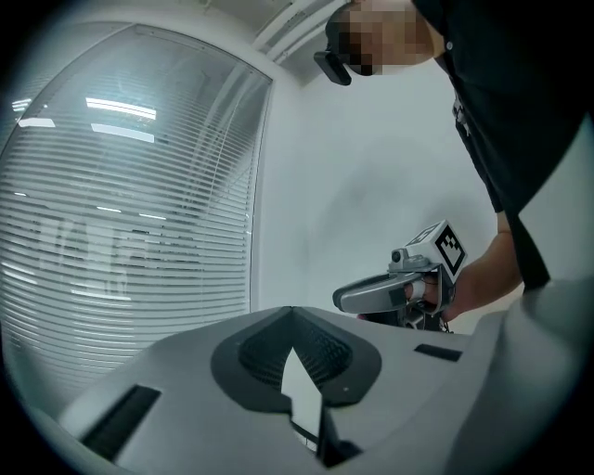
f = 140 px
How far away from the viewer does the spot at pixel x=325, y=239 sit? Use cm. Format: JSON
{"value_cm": 46.8}
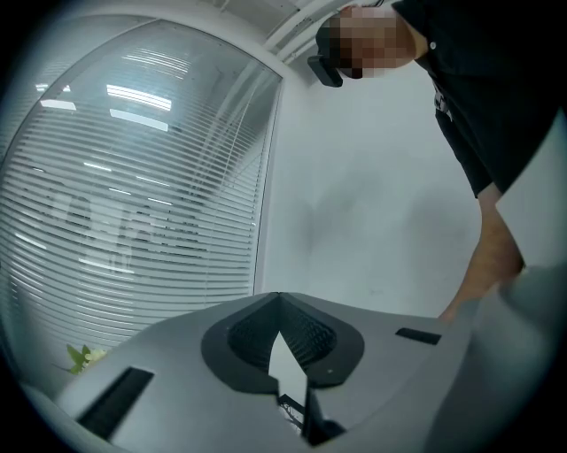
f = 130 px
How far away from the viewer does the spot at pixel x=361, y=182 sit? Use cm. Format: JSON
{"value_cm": 39.1}
